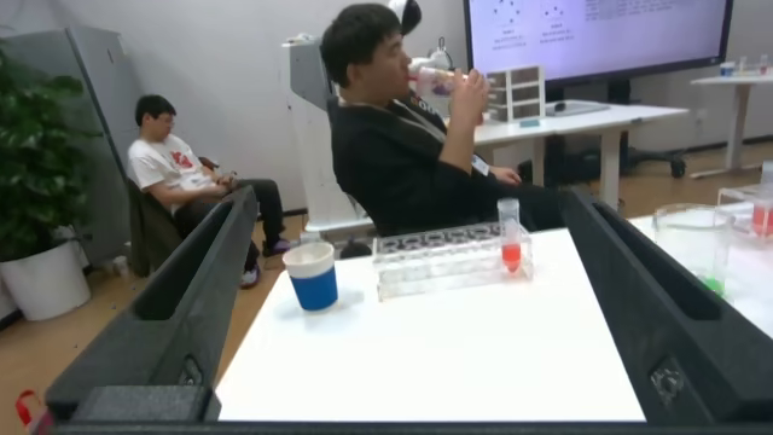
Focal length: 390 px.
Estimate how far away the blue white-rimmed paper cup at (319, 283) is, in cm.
61.5
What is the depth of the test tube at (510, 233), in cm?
59.0
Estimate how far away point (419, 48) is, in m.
3.144
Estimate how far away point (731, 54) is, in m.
3.114
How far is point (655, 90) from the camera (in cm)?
328.0
